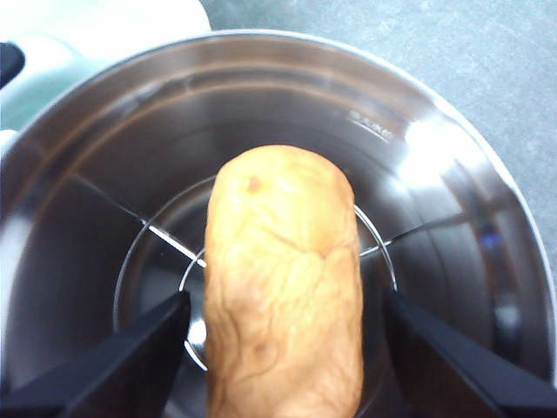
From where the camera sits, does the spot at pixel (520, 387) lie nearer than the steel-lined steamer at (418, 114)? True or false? true
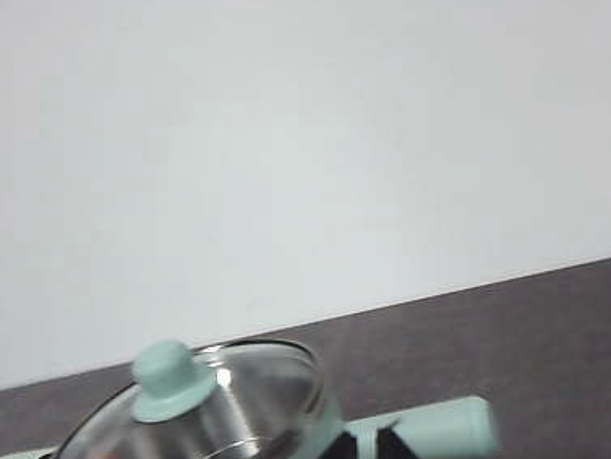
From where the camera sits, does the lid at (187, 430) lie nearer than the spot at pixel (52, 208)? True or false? true
